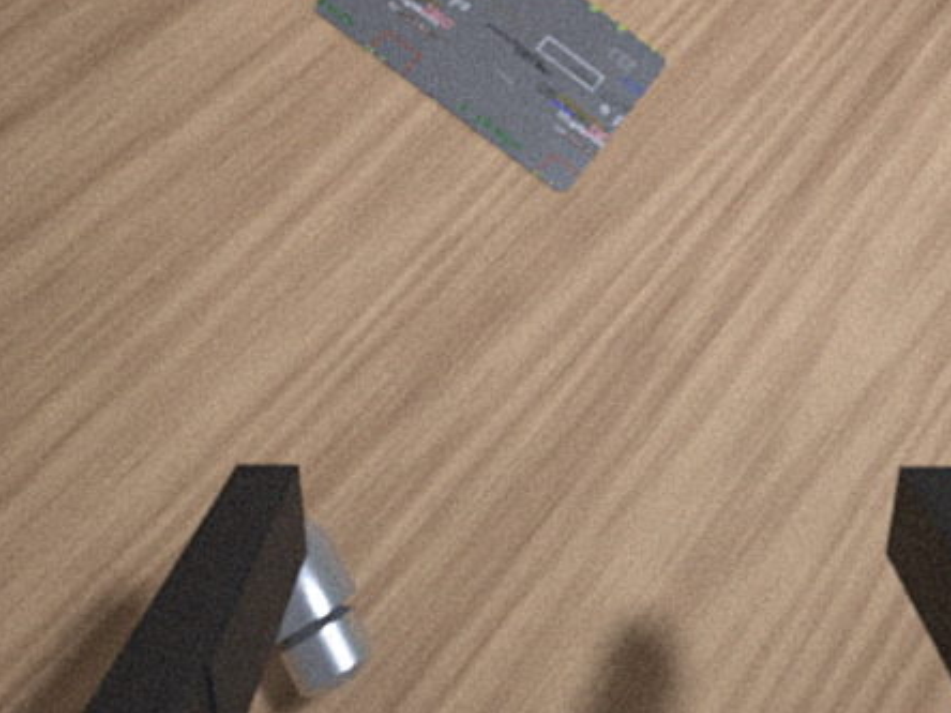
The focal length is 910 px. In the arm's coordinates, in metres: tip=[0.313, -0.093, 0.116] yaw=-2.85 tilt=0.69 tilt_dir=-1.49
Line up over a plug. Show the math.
Plug: pixel (324, 622)
Spot straight below the gripper: (537, 518)
Gap right in the picture ≈ -0.047 m
Gap up in the picture ≈ -0.020 m
Picture right, in the arm's axes = (cos(yaw), sin(yaw)) = (cos(-2.85), sin(-2.85)) = (-0.958, -0.287)
Picture up, in the arm's axes = (-sin(yaw), cos(yaw)) = (0.287, -0.958)
Move = gap right × picture right + gap up × picture up = -0.047 × (-0.958, -0.287) + (-0.020) × (0.287, -0.958) = (0.039, 0.033) m
New position = tip + move = (0.313, -0.093) + (0.039, 0.033) = (0.352, -0.060) m
Length of the move = √(0.039² + 0.033²) = 0.051 m
Lined up before moving (within 0.02 m)? 0.051 ≥ 0.02, so no
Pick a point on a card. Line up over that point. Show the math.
Card: pixel (493, 39)
Spot straight below the gripper: (537, 518)
Gap right in the picture ≈ -0.013 m
Gap up in the picture ≈ 0.128 m
Picture right, in the arm's axes = (cos(yaw), sin(yaw)) = (cos(-2.85), sin(-2.85)) = (-0.958, -0.287)
Picture up, in the arm's axes = (-sin(yaw), cos(yaw)) = (0.287, -0.958)
Move = gap right × picture right + gap up × picture up = -0.013 × (-0.958, -0.287) + 0.128 × (0.287, -0.958) = (0.049, -0.119) m
New position = tip + move = (0.313, -0.093) + (0.049, -0.119) = (0.362, -0.212) m
Length of the move = √(0.049² + (-0.119)²) = 0.129 m
Lined up before moving (within 0.02 m)? 0.129 ≥ 0.02, so no
